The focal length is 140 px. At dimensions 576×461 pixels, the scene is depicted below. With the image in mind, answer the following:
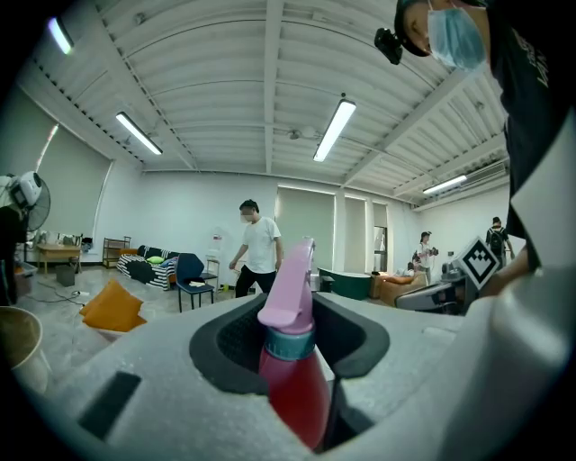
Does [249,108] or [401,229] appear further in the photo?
[401,229]

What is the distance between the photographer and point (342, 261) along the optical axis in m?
3.350

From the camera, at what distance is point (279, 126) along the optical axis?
1.735 m

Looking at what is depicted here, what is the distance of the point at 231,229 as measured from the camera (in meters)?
3.046

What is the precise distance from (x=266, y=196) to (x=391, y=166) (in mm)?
3079

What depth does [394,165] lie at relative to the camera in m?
2.458

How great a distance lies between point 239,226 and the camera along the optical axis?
3090mm

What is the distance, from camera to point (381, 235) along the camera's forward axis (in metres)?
3.837

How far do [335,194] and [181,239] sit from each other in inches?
164.36

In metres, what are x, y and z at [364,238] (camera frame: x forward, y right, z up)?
(3.601, 2.161, -0.302)

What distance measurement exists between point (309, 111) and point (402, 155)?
208.1 centimetres

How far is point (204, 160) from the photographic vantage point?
2933mm

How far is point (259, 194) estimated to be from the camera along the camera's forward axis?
3.289 m

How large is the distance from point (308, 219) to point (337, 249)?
111.6 centimetres

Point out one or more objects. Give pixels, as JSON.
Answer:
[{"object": "bottle", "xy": [292, 366]}]

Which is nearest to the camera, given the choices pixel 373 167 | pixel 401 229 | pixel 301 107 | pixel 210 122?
pixel 301 107

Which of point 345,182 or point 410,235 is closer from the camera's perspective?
point 345,182

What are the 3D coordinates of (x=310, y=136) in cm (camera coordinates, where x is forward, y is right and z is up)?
(178.8, 31.7, 136.2)
